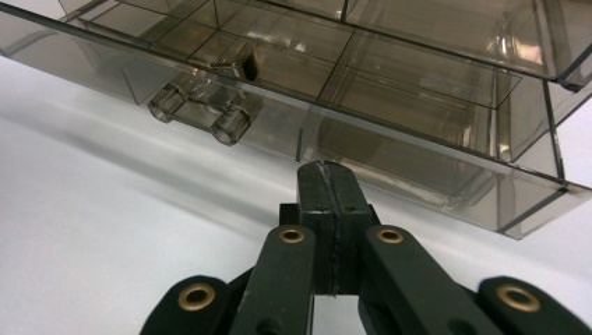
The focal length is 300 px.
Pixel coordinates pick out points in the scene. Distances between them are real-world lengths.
pixel (207, 196) / pixel (21, 226) distance: 8 centimetres
distance pixel (573, 147) to pixel (190, 194): 22 centimetres
which farther pixel (21, 226) vs pixel (376, 235): Pixel (21, 226)
camera-to-pixel (52, 244) distance: 13 centimetres
farther target (pixel (573, 147), pixel (207, 196)): Pixel (573, 147)
distance pixel (52, 244) to pixel (28, 124): 8 centimetres
range to pixel (190, 194): 15 centimetres
